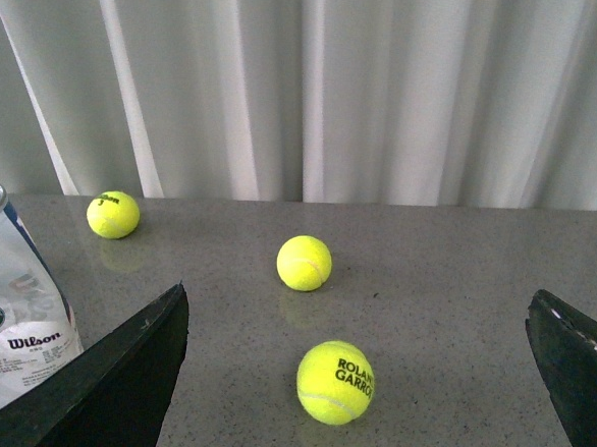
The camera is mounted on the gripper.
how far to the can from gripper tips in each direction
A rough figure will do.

21 cm left, 15 cm down, 12 cm forward

